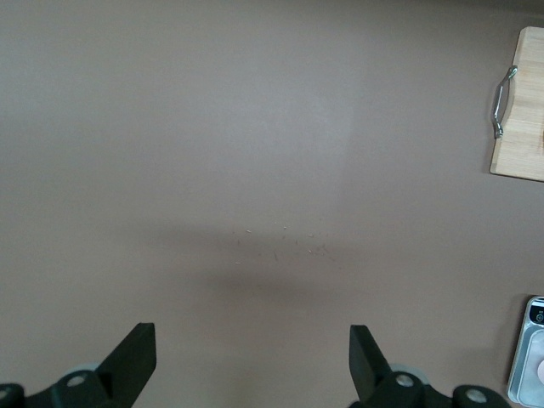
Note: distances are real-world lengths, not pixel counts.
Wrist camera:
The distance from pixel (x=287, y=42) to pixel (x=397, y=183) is 0.30 metres.
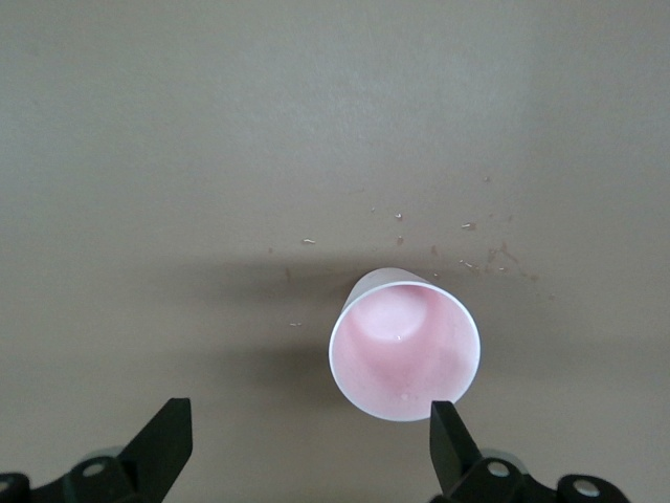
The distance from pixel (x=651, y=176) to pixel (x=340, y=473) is 0.31 metres.
